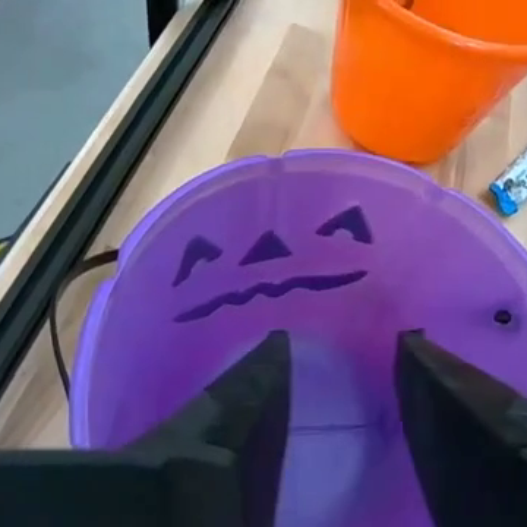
Along the hand's own axes, what displacement gets it to the orange bucket near <432, 56>?
Options: 6.2 cm to the left; 7.6 cm up; 19.0 cm forward | 6.2 cm to the left; 7.6 cm down; 19.0 cm forward | 6.2 cm to the right; 7.6 cm down; 19.0 cm forward | 6.2 cm to the right; 7.6 cm up; 19.0 cm forward
=> 6.2 cm to the right; 7.6 cm up; 19.0 cm forward
gripper pushed 5.9 cm where it points... still short of the purple bucket near <312, 242>?
Options: Yes | No
=> Yes
How far to the left or right of where the gripper is pointing is the purple bucket near <312, 242> (cm)?
=> 0.5 cm to the left.
